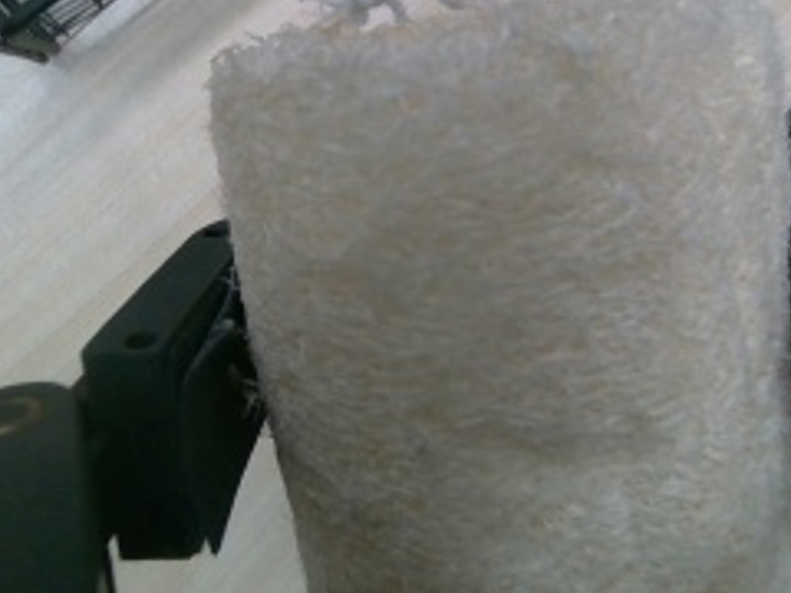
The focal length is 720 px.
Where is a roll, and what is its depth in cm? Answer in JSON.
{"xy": [519, 311], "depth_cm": 6.7}
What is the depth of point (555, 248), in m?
0.066
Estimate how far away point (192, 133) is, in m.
0.230
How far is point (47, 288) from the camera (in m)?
0.222
